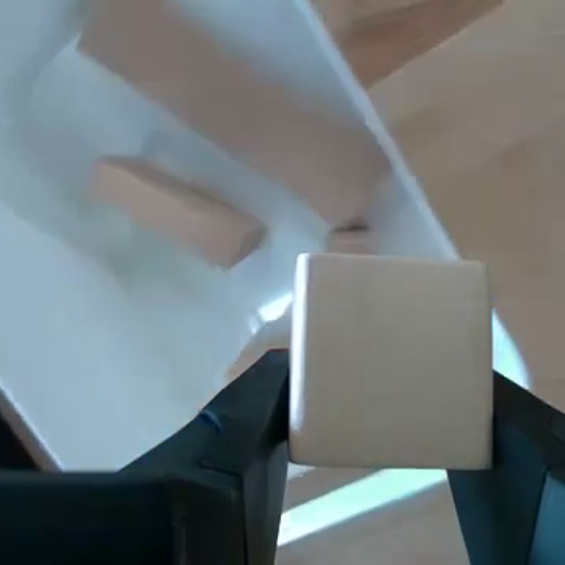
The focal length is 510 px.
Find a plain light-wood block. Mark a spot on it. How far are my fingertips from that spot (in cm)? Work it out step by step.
Where the fingertips would meet: at (365, 376), depth: about 11.0 cm
Plain light-wood block: at (313, 149), depth: about 19.5 cm
Ahead = object depth - fingertip depth = 19.5 - 11.0 = 8.5 cm
Right of the fingertips: about -1.2 cm
Down from the fingertips: about -7.2 cm
Straight-line distance = sqrt(ahead^2 + right^2 + down^2) = sqrt(8.5^2 + (-1.2)^2 + (-7.2)^2) = 11.2 cm
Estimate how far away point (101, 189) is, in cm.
19.1
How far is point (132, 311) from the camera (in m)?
0.226
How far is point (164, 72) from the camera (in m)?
0.194
